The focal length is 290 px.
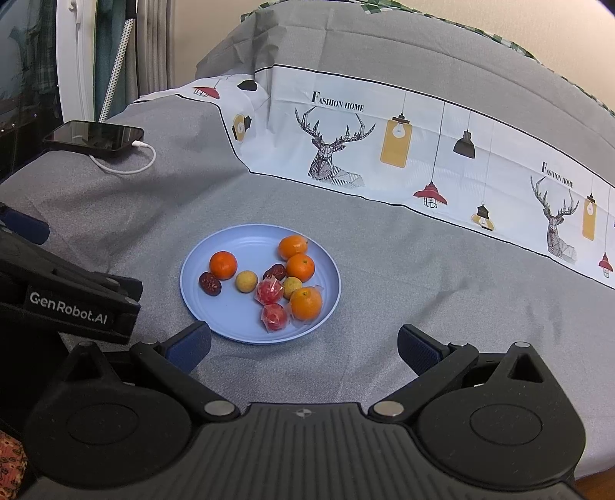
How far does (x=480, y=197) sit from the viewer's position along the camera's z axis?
582mm

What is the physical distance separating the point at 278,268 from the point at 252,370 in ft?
0.46

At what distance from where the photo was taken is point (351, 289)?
0.39 meters

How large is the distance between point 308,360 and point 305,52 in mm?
681

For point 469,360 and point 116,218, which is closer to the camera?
point 469,360

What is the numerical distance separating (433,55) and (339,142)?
0.34 m

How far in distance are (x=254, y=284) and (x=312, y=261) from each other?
8.4 cm

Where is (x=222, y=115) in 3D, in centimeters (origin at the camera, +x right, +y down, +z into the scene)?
(-16.6, -28.5, 50.7)

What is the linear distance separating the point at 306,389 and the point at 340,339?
0.08 metres

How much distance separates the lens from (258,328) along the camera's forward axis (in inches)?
12.57

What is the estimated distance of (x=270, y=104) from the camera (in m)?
0.64

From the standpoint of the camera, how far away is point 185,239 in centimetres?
40.8

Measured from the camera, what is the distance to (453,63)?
0.52 metres

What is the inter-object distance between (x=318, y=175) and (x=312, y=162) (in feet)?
0.14

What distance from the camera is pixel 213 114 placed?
48.1cm

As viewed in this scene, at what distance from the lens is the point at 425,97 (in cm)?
56.9

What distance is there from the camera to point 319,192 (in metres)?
0.57

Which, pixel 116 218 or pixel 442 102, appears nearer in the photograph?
pixel 116 218

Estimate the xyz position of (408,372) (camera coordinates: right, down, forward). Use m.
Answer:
(0.115, 0.127, 0.290)

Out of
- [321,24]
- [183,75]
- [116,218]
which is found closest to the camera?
[116,218]

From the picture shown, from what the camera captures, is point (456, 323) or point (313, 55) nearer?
point (456, 323)

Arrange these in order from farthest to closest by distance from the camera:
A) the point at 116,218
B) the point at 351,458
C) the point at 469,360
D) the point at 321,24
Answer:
1. the point at 321,24
2. the point at 116,218
3. the point at 469,360
4. the point at 351,458

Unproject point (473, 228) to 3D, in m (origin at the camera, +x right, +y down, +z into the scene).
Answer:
(0.364, -0.065, 0.548)
